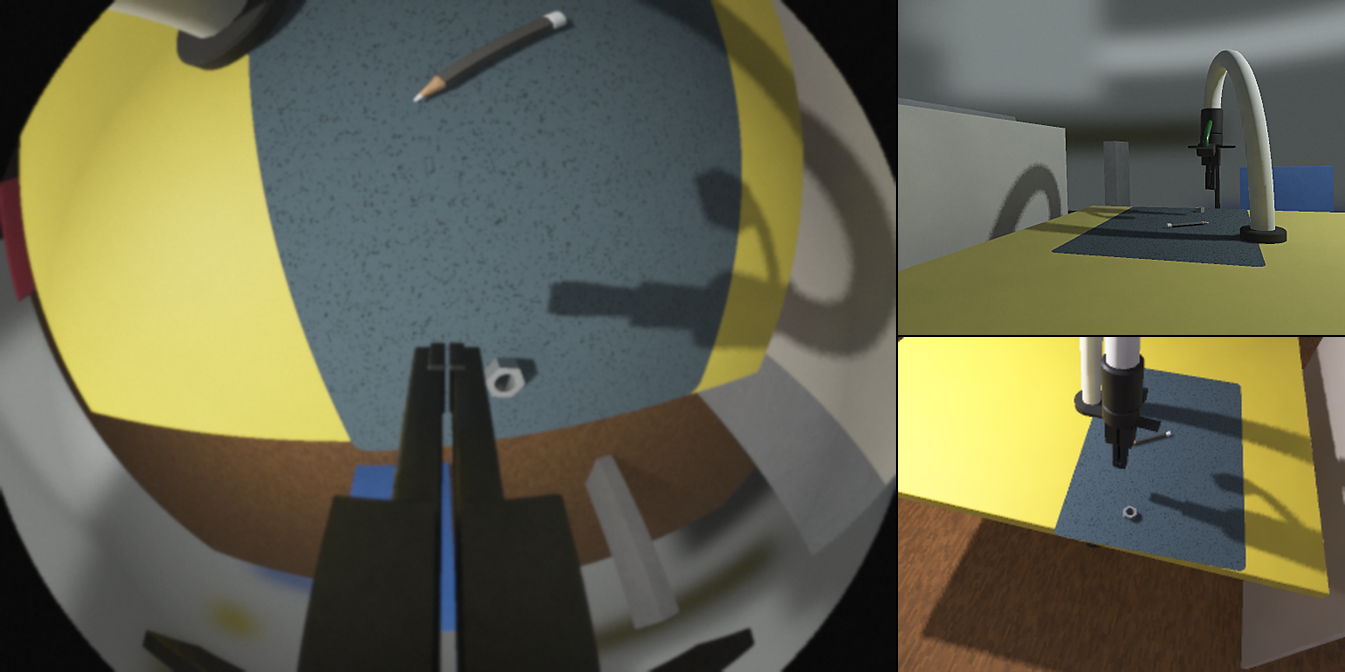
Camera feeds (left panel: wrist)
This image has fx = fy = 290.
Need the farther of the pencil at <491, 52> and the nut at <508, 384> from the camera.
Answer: The nut
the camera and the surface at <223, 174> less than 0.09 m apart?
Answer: Nope
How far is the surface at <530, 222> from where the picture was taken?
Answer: 16.5 cm
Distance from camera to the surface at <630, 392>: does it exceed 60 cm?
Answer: Nope
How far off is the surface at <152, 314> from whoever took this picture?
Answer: 17.8 cm
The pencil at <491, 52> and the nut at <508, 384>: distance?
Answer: 22.2 cm
